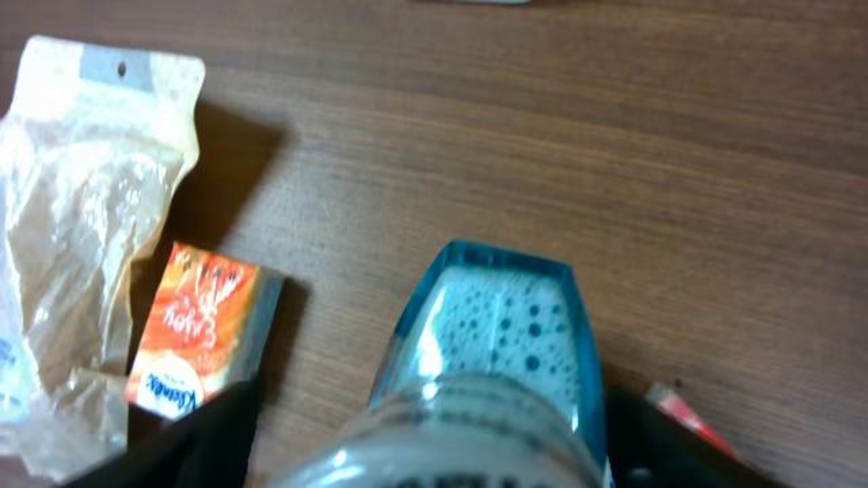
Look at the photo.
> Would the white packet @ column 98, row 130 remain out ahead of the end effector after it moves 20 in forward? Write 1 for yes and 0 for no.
0
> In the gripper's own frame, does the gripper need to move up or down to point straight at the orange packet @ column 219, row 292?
down
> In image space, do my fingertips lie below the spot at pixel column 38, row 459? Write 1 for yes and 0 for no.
0
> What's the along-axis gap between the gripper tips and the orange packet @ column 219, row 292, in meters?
~0.095 m
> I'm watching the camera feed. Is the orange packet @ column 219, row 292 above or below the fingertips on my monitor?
above
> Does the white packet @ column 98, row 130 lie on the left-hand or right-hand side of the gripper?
left
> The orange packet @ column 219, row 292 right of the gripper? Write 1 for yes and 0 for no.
0
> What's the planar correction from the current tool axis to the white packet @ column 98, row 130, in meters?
left 0.178 m and up 0.029 m
